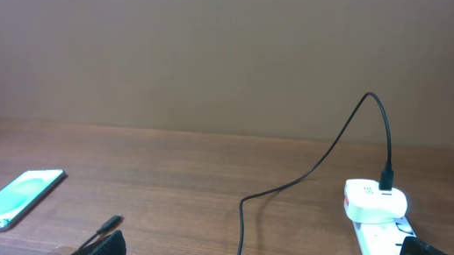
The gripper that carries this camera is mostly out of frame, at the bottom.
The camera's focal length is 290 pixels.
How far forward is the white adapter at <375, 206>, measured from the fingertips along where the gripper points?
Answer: 0.200 m.
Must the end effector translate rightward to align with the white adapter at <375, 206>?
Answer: Yes.
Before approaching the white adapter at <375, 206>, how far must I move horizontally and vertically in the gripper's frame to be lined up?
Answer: Right 0.130 m / down 0.130 m.
